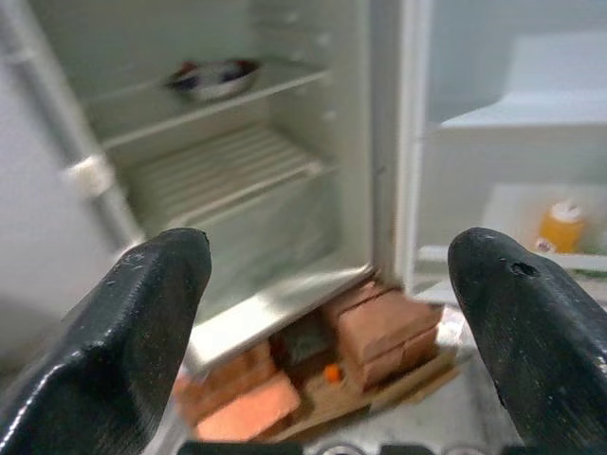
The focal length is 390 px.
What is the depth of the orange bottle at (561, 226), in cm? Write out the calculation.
Physical size: about 8.4 cm
Edges: (553, 251), (570, 200)
Size in pixels = sqrt((570 - 553)^2 + (251 - 200)^2) = 54 px
Depth = focal length * physical size / size in pixels = 390 * 8.4 / 54 = 60.7 cm
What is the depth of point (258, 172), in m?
0.741
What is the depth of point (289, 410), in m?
0.819
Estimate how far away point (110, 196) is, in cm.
47.5
